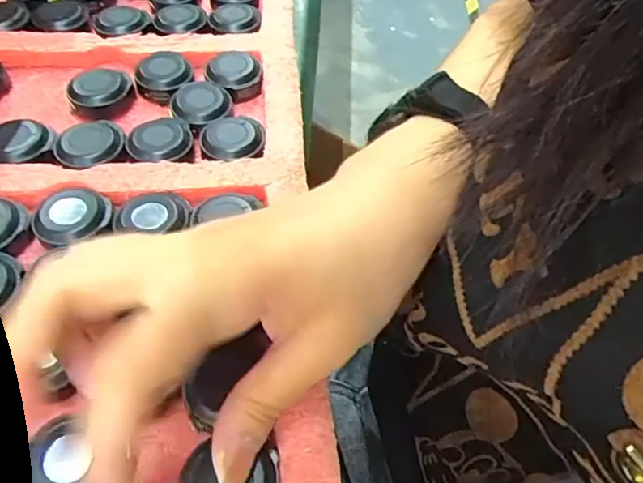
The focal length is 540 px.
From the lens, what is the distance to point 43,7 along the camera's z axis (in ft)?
1.013

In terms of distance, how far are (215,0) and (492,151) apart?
22.7 cm

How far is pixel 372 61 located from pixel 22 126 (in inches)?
58.40

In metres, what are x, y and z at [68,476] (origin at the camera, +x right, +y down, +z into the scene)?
(-0.074, 0.068, 0.159)

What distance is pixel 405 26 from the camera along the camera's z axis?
5.858 feet

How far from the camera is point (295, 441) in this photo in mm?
170

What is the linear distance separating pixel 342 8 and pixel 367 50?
0.198 metres

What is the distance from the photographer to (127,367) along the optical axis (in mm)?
129

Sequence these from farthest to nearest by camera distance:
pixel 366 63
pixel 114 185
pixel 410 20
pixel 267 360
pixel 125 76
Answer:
pixel 410 20 → pixel 366 63 → pixel 125 76 → pixel 114 185 → pixel 267 360

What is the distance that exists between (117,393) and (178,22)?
0.236 m

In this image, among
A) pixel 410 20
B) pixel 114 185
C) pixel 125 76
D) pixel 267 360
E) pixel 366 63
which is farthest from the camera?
pixel 410 20

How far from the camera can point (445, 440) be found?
0.770 feet

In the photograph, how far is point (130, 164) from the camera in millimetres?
236

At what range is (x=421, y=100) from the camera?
0.714 feet

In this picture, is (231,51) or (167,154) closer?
(167,154)

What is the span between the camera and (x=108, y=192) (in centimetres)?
22.9

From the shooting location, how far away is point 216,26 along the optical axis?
30.2cm

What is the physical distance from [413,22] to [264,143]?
174.6 centimetres

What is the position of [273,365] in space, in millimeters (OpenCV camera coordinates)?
(-14, 37, 162)

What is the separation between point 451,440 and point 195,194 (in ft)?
0.499

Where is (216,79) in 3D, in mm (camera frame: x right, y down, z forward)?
(-53, -81, 274)

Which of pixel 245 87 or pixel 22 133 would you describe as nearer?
pixel 22 133

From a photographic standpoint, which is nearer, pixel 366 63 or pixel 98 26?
pixel 98 26
